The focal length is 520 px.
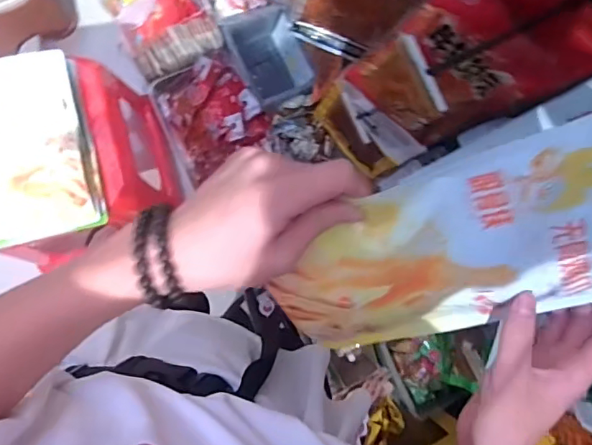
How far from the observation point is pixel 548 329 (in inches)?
16.22

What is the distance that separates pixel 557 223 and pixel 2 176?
2.711 feet

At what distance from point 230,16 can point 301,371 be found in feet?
3.075

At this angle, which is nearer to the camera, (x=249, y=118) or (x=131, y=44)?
(x=249, y=118)

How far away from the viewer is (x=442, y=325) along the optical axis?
400 mm

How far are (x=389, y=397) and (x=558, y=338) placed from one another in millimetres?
911

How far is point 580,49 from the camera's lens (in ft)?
1.985

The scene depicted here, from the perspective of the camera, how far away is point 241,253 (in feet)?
0.949

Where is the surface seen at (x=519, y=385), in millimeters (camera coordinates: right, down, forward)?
(146, 106, 343)

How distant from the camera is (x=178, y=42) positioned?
1.185 meters

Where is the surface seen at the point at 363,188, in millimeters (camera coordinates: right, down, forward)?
(38, -19, 294)

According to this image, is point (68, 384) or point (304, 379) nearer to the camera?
point (68, 384)

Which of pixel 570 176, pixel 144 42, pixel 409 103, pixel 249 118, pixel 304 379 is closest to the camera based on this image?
pixel 570 176

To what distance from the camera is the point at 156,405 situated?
1.106 ft

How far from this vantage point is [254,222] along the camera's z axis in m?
0.279

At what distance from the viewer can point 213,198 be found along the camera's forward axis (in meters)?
0.292

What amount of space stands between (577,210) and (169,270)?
0.782ft

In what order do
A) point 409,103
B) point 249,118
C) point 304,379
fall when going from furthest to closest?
point 249,118 > point 409,103 > point 304,379

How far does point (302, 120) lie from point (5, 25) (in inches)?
33.07

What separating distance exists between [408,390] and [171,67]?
0.913 metres

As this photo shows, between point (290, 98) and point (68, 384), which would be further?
point (290, 98)

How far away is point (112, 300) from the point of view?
0.301 metres

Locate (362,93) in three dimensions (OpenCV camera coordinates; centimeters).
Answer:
(9.7, -18.8, 76.0)
